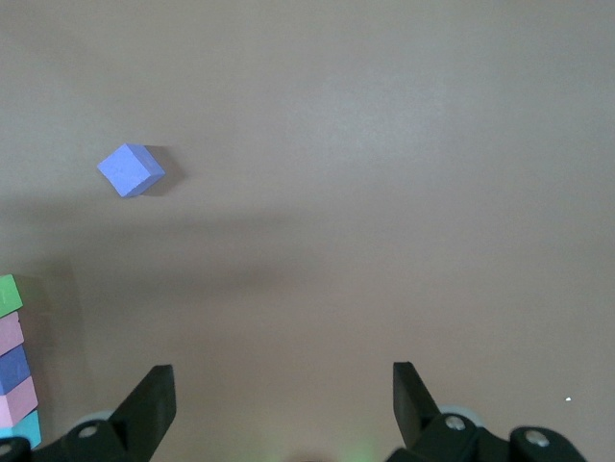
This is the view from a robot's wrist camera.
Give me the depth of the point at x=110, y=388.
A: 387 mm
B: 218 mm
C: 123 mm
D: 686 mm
D: 686 mm
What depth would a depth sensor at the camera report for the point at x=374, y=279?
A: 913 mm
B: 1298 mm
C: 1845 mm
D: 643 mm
D: 643 mm
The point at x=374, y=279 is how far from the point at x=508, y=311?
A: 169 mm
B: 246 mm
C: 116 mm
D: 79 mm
B: 246 mm
